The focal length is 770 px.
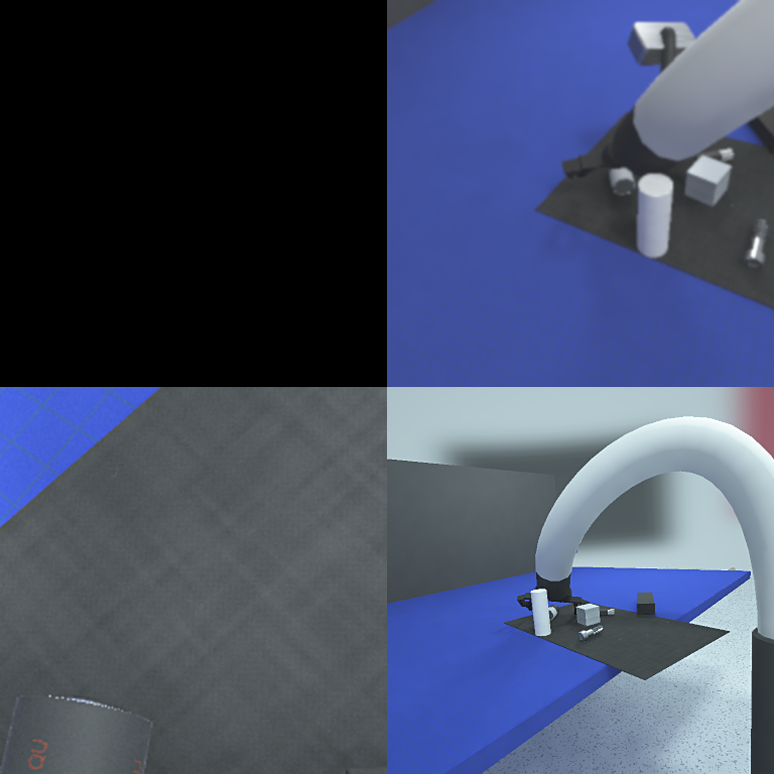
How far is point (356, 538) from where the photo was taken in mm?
160

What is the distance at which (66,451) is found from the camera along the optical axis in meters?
0.18

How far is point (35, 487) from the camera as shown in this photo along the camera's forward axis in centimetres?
17.7

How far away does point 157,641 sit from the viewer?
6.25 inches

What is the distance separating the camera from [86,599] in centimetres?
16.4

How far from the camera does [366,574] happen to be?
15.8cm

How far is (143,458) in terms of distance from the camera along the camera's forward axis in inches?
6.82

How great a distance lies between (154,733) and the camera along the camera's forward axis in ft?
0.50
